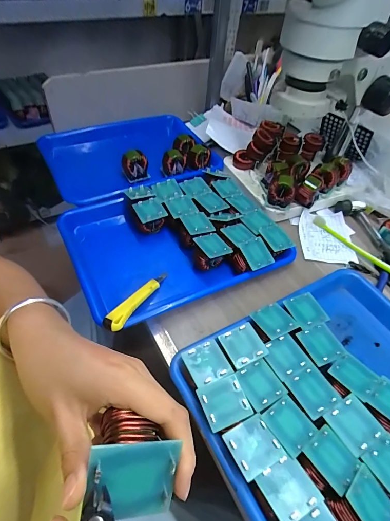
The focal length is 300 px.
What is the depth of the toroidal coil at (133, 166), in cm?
58.7
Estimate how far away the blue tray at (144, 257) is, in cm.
47.8
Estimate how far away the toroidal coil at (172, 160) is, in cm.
59.2
